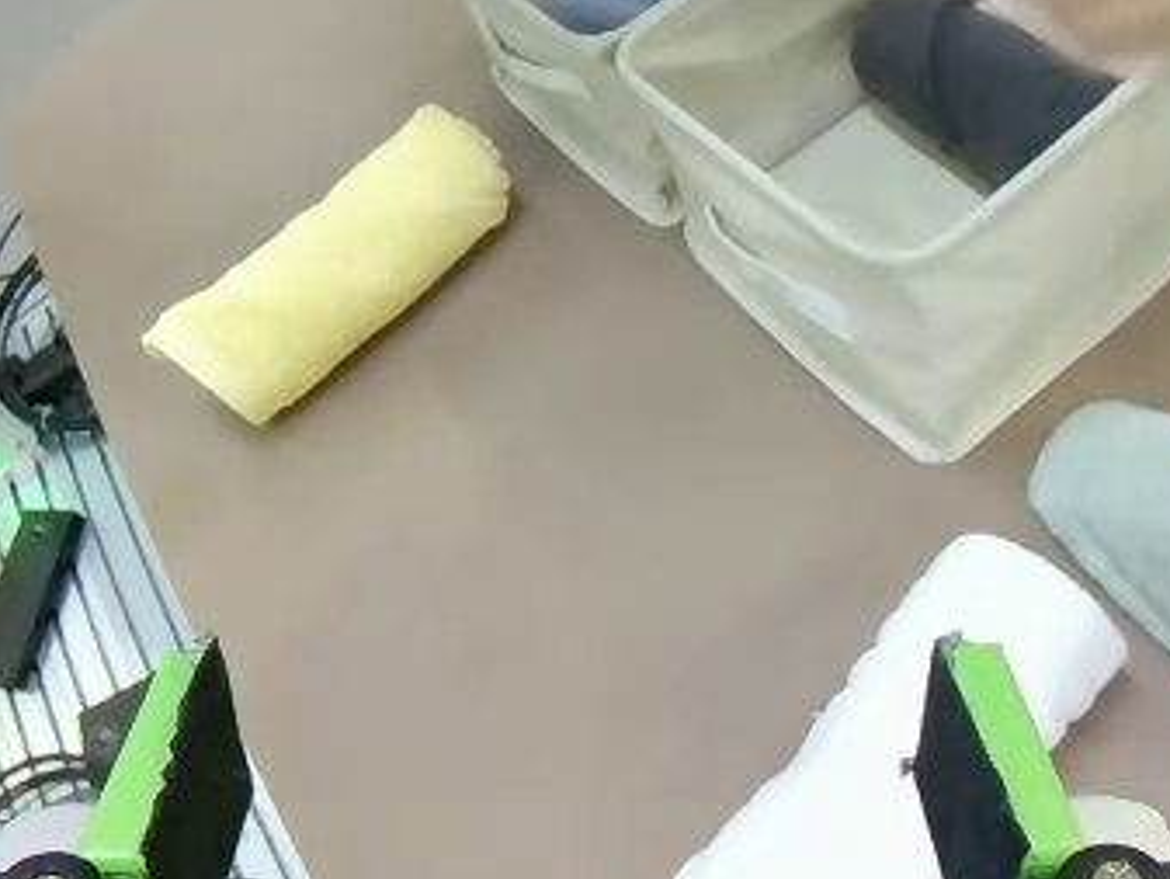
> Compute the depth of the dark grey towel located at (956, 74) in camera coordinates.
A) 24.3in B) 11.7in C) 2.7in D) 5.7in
A) 24.3in
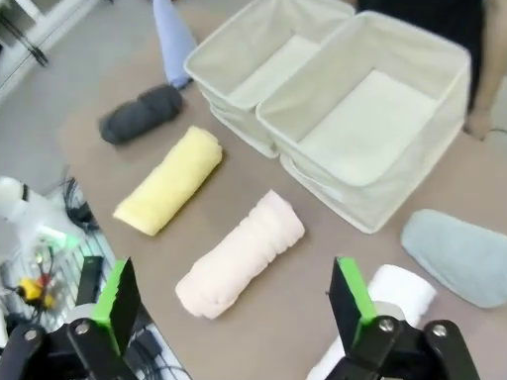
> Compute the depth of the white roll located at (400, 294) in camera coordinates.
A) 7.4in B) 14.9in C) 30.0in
B) 14.9in
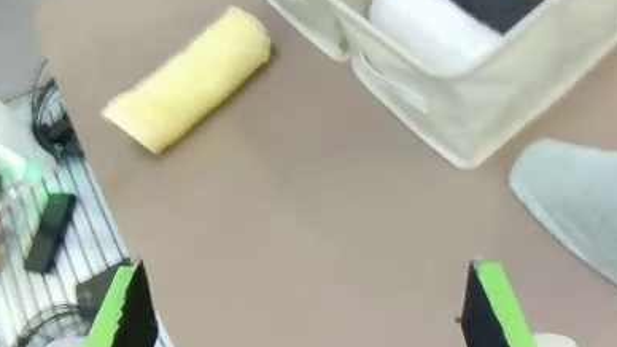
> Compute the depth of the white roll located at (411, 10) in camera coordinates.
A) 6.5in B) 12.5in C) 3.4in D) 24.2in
D) 24.2in
